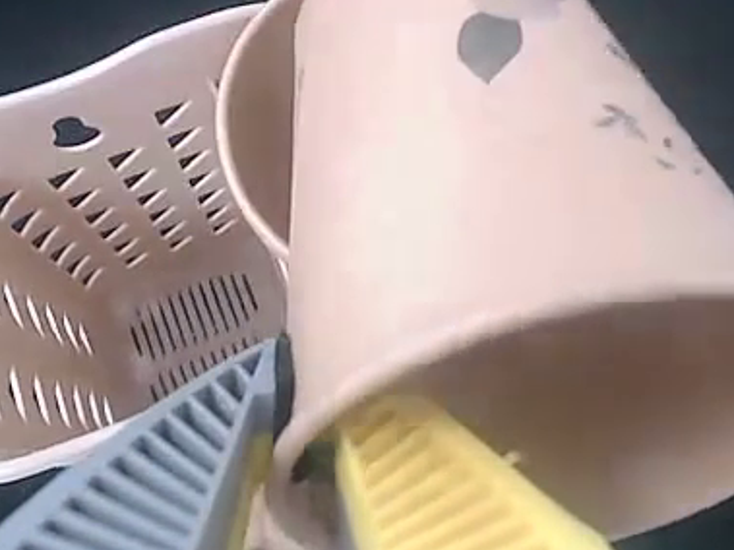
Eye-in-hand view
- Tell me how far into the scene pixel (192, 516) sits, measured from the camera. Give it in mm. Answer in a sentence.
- The estimated depth of pixel (192, 516) from the camera is 93 millimetres.
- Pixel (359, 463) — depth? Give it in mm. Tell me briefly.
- Pixel (359, 463) sits 103 millimetres from the camera.
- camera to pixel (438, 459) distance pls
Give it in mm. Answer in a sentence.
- The distance from the camera to pixel (438, 459) comes out to 103 millimetres.
